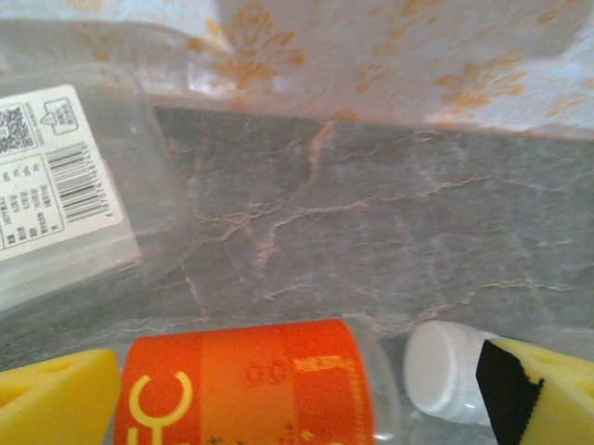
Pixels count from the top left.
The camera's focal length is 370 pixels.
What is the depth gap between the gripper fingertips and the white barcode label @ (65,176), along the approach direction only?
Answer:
Approx. 5.1 centimetres.
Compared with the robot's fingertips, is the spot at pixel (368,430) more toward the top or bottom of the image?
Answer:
Bottom.
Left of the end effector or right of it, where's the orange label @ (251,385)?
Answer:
Left.
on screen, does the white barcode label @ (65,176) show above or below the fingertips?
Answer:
Above.
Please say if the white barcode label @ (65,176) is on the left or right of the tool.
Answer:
Left.
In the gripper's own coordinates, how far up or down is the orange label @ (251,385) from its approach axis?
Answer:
Down: 2.1 centimetres.
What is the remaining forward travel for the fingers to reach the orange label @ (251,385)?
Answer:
Approx. 0.9 centimetres.
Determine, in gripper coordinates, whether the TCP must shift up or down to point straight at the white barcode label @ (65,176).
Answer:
Up.
